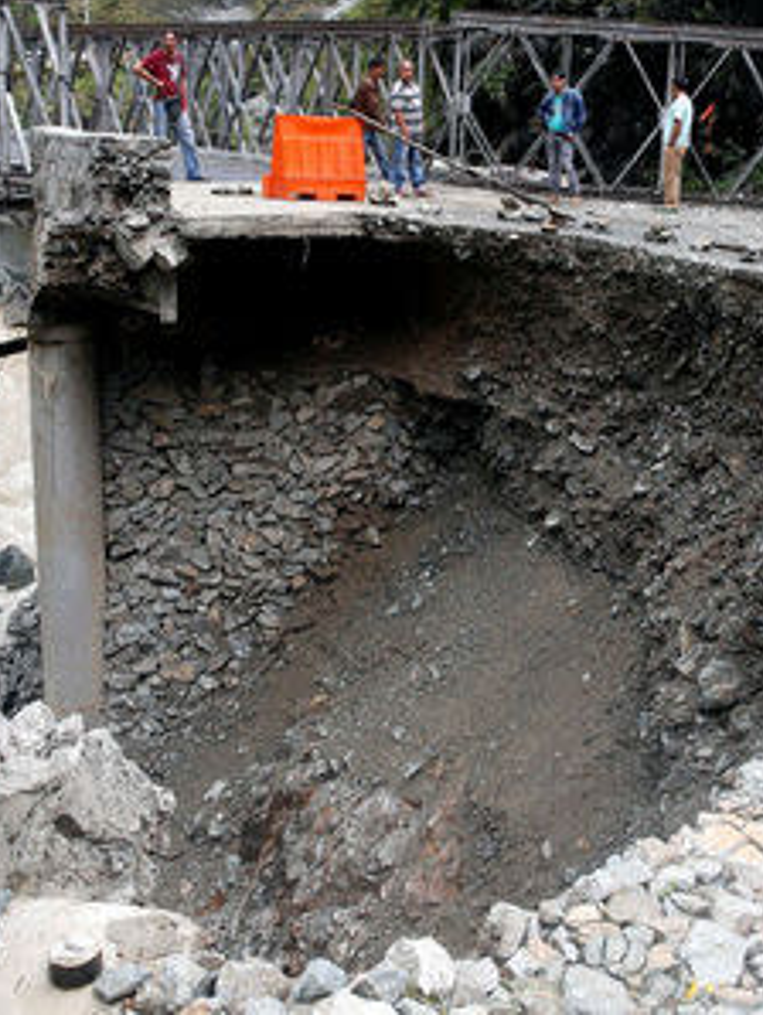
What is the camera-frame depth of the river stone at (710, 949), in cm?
307.8
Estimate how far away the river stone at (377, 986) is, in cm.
306.8
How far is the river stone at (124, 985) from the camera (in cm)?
344.7
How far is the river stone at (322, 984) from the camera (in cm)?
317.0
